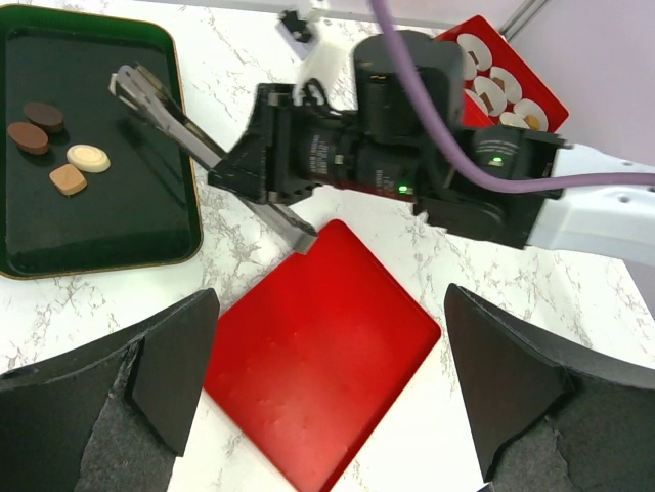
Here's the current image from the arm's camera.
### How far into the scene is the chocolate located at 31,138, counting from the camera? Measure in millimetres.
388 mm or so.

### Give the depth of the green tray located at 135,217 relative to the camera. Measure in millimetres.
Looks like 419 mm.

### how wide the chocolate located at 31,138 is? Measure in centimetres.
Just about 2.8 cm.

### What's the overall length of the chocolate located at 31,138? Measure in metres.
Best guess, 0.040 m.

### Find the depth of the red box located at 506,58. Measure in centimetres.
Roughly 72.4 cm.

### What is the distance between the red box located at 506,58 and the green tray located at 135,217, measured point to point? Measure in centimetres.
Straight line: 68.1 cm.

